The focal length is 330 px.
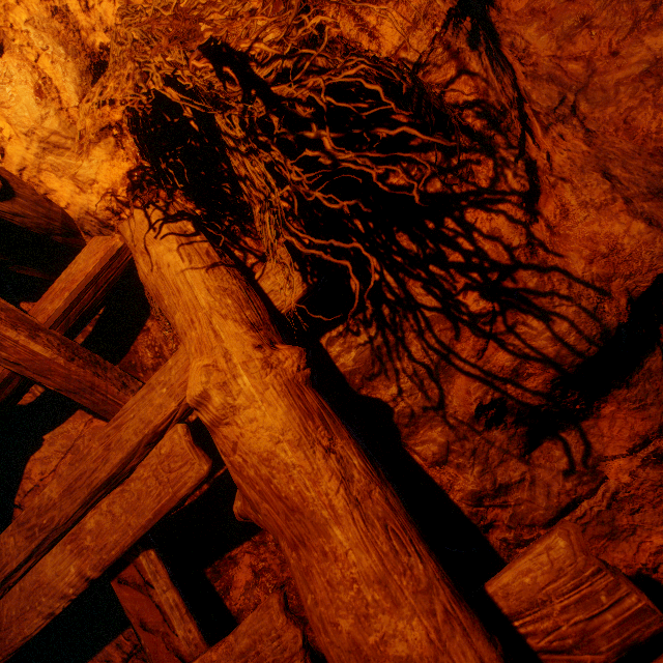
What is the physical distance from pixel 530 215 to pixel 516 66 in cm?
70

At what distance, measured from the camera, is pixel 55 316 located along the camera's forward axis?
157 centimetres

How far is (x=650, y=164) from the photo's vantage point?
1248 millimetres

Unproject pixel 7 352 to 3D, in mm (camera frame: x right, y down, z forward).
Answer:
(-1390, 91, 1423)

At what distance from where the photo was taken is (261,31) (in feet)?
3.04

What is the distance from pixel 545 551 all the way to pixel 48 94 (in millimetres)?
2154

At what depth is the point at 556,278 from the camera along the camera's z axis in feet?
3.92

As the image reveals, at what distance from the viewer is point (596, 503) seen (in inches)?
47.0

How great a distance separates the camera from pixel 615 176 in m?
1.23

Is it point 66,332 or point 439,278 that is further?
point 66,332

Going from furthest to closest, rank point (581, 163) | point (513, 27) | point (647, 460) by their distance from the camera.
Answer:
point (513, 27), point (581, 163), point (647, 460)

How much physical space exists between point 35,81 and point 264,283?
3.49ft

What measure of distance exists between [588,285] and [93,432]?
2.64 meters

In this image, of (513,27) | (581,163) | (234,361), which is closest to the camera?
(234,361)

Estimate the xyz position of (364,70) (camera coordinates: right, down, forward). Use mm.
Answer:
(129, -1032, 1313)

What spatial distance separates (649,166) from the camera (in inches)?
49.1

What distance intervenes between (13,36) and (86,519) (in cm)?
185

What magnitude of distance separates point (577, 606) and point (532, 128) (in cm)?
153

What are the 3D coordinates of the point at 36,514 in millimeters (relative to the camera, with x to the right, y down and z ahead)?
(-1387, 860, 1560)

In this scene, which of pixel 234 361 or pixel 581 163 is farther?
pixel 581 163

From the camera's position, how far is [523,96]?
4.38ft

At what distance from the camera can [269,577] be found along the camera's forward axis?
162 centimetres
